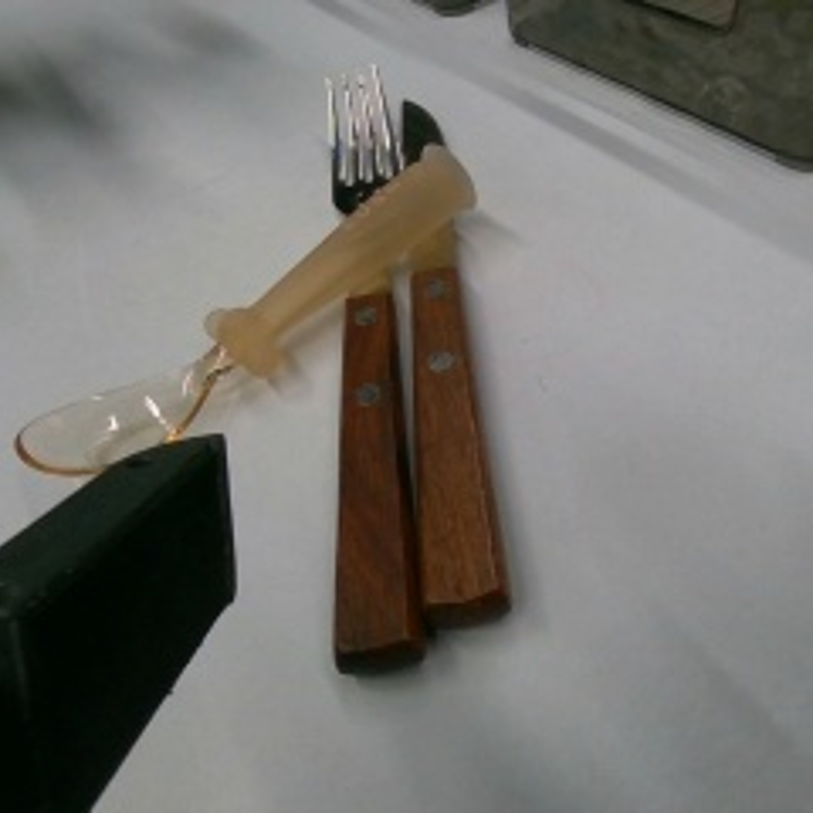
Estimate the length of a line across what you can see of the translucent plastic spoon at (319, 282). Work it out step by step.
Real size ~ 12.8 cm
Edges: (48, 469), (470, 179)
Size in the image = sqrt((470 - 48)**2 + (469 - 179)**2) = 512 px
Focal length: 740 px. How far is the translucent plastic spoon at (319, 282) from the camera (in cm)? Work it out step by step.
Distance = focal length * real size / size in the image = 740 * 12.8 / 512 = 18.5 cm
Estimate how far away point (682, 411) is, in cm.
16.4
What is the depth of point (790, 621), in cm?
13.1
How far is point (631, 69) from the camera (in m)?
0.249
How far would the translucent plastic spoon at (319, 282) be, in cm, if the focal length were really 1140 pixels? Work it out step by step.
Distance = focal length * real size / size in the image = 1140 * 12.8 / 512 = 28.5 cm
